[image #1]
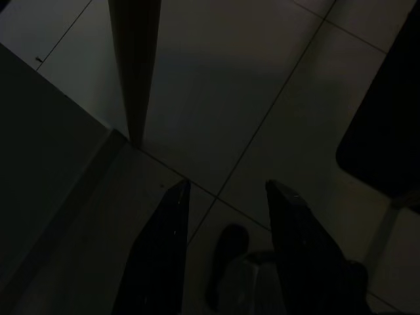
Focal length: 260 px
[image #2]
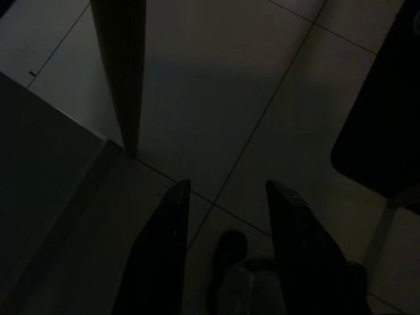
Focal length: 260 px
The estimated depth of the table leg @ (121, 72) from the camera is 0.299 m.
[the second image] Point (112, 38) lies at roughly 0.246 m from the camera.
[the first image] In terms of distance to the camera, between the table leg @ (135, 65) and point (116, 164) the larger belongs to point (116, 164).
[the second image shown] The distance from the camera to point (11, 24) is 0.743 m.
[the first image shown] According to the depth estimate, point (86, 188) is 0.616 m from the camera.
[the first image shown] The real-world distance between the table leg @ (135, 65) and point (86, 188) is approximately 0.409 m.
